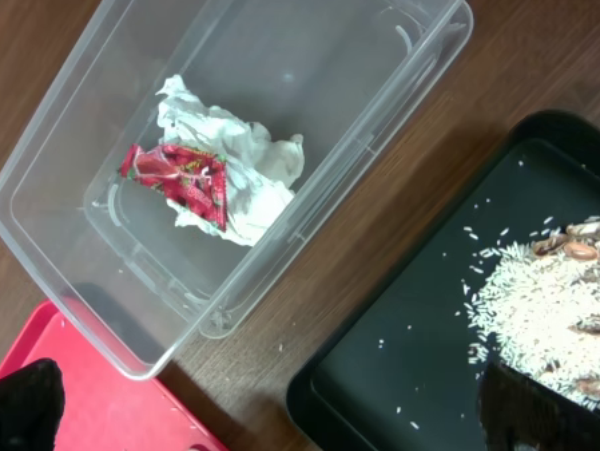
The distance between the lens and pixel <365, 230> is 33 centimeters.
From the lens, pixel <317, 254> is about 34 centimeters away.
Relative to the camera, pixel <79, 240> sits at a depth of 35 centimeters.
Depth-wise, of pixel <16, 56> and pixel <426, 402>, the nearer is pixel <426, 402>.
